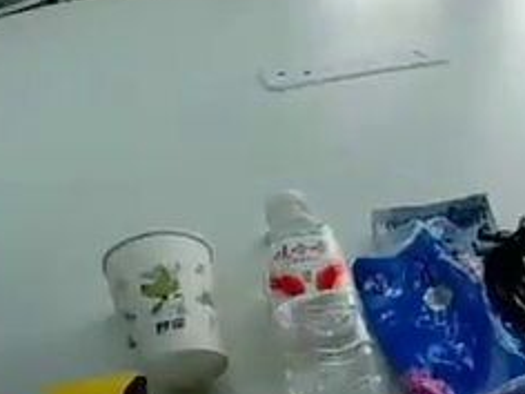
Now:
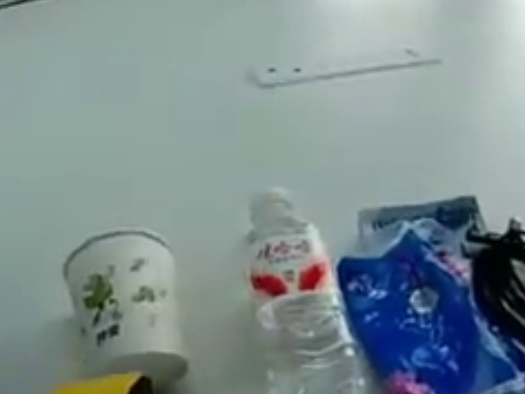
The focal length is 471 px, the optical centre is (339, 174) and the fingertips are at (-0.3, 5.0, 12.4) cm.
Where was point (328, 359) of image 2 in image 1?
[346, 357]
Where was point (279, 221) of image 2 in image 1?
[295, 222]
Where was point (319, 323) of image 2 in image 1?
[337, 322]
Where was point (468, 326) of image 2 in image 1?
[482, 322]
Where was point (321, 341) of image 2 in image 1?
[339, 340]
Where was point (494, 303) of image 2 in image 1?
[507, 300]
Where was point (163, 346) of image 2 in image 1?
[204, 342]
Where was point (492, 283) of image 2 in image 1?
[505, 280]
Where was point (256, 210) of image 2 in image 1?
[272, 212]
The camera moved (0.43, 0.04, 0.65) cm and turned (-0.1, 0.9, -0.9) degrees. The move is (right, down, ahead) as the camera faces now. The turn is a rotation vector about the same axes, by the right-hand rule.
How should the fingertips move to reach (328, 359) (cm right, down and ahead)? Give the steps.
Same point in image 1: (346, 357)
Lens distortion: small
With the camera's turn undone = (346, 357) rotated by (0.1, -0.9, 0.9) degrees = (336, 356)
Shift in x = 336 - 328 = 8 px, too small to triangulate
Depth: about 23.3 cm
Right of the camera: about -0.6 cm
Down from the camera: about 9.7 cm
From the fingertips = (right, down, depth) - fingertips = (-0.6, 9.7, 23.3) - (-0.3, 5.0, 12.4) = (-0.3, 4.7, 10.9) cm
Between the fingers? no
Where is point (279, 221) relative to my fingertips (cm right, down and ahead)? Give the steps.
Same point in image 1: (295, 222)
Lens distortion: small
With the camera's turn undone = (295, 222) rotated by (0.1, -0.9, 0.9) degrees = (287, 220)
Shift in x = 287 - 279 = 8 px, too small to triangulate
Depth: about 32.2 cm
Right of the camera = (x - centre x) * depth / focal length = (279 - 339) * 32.2 / 471 = -4.1 cm
Down from the camera = (y - centre y) * depth / focal length = (221 - 174) * 32.2 / 471 = 3.2 cm
From the fingertips = (right, down, depth) - fingertips = (-4.1, 3.2, 32.2) - (-0.3, 5.0, 12.4) = (-3.8, -1.8, 19.8) cm
Between the fingers? no
